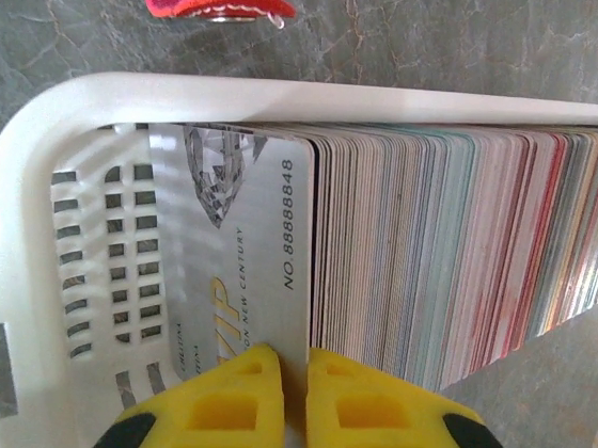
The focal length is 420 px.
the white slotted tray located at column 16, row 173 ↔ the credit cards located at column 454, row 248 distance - 104 mm
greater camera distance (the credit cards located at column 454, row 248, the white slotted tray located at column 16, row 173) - the credit cards
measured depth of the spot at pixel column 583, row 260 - 176 mm
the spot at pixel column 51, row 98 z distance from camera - 77 mm
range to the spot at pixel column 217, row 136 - 87 mm
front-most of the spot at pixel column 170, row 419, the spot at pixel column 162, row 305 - the spot at pixel column 170, row 419
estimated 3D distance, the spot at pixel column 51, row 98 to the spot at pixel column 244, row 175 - 39 mm
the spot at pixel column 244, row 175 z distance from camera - 84 mm
